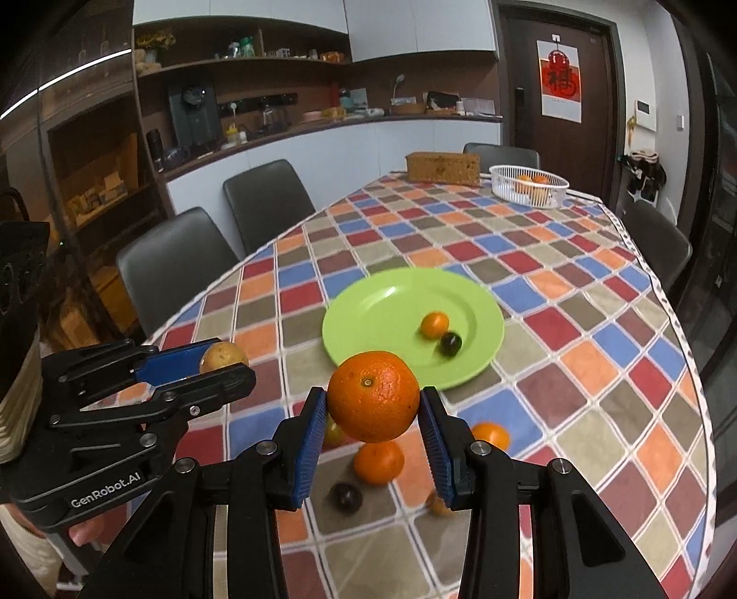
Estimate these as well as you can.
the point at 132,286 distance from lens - 624 millimetres
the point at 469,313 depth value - 347 millimetres
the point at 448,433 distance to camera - 80 millimetres
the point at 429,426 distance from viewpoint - 93 millimetres
